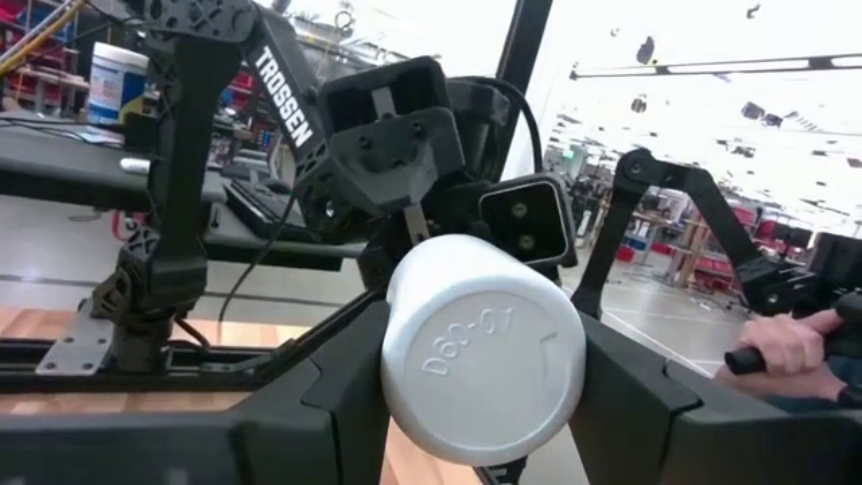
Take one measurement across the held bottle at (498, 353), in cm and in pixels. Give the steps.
Physical size ≈ 3.8 cm
Edges: (384, 340), (585, 364)
Apparent size = √((585 − 384)² + (364 − 340)²) = 202 px
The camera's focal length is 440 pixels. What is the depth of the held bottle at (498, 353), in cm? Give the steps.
Depth = focal length × physical size ÷ apparent size = 440 × 3.8 ÷ 202 = 8.3 cm
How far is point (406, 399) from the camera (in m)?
0.08
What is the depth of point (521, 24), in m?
0.52
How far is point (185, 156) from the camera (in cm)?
41.5
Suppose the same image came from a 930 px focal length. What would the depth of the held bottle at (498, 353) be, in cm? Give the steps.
Depth = focal length × physical size ÷ apparent size = 930 × 3.8 ÷ 202 = 17.5 cm
